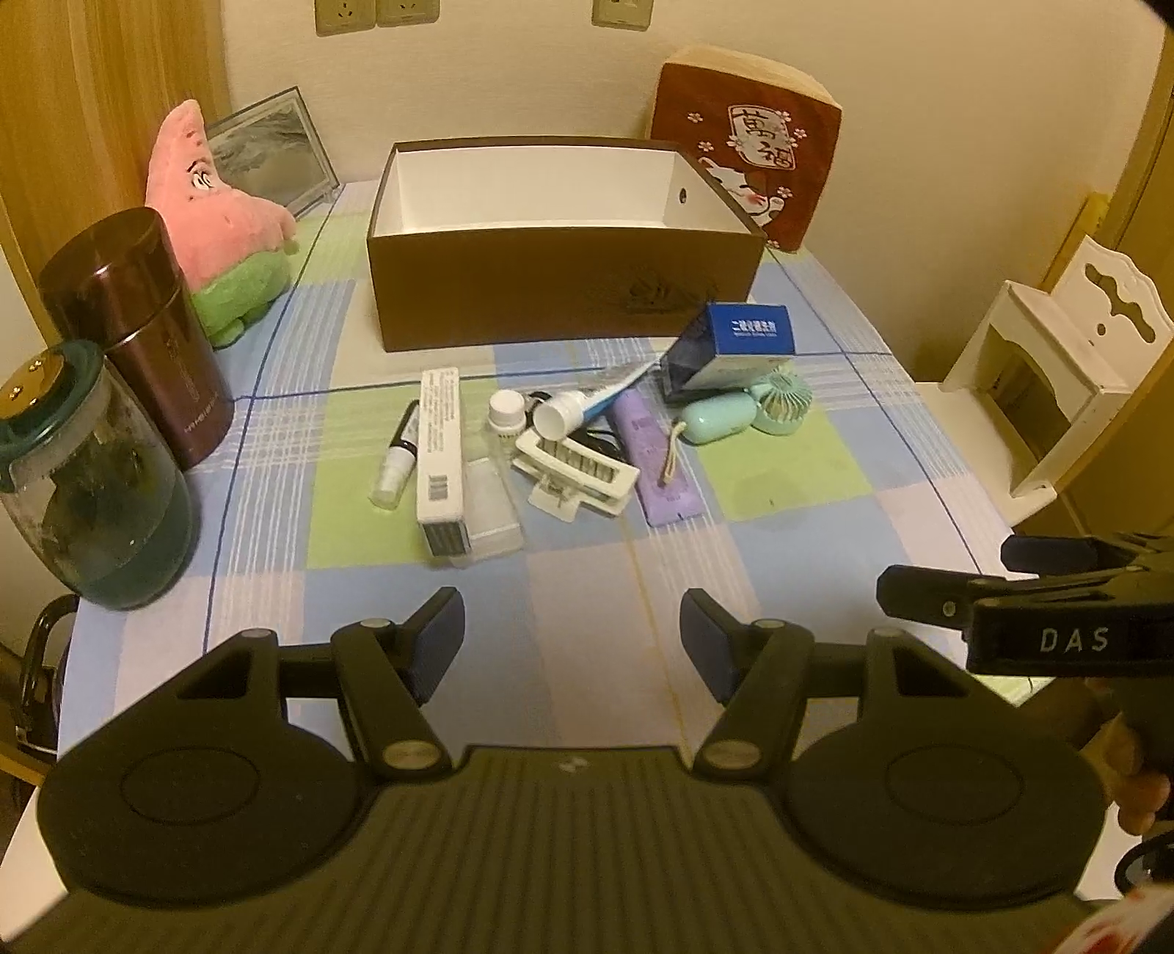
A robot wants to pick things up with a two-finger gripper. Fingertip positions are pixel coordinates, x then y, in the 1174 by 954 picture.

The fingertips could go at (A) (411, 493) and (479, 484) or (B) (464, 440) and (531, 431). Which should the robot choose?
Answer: A

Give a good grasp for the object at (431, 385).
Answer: [[409, 470], [481, 465]]

